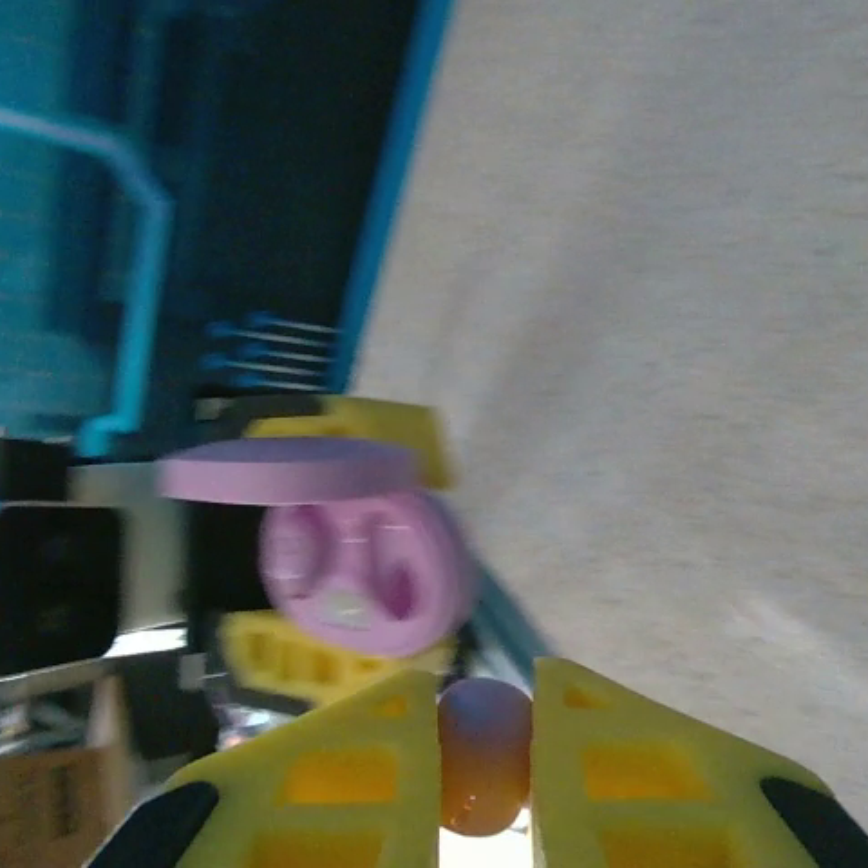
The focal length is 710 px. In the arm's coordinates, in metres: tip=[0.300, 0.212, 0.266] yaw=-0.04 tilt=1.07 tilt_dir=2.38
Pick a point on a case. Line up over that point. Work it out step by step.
Case: pixel (367, 570)
Spot straight below the gripper: (485, 704)
Offset right in the image ≈ -0.065 m
Offset up in the image ≈ 0.016 m
Image right, in the arm's axes = (cos(yaw), sin(yaw)) = (cos(-0.04), sin(-0.04)) = (0.999, -0.040)
Image up, in the arm's axes = (-sin(yaw), cos(yaw)) = (0.040, 0.999)
Move = offset right × image right + offset up × image up = -0.065 × (0.999, -0.040) + 0.016 × (0.040, 0.999) = (-0.064, 0.019) m
Target = tip + move = (0.300, 0.212) + (-0.064, 0.019) = (0.236, 0.231) m
Distance to move = √((-0.064)² + 0.019²) = 0.067 m
Lined up already (within 0.02 m)? 0.067 ≥ 0.02, so no
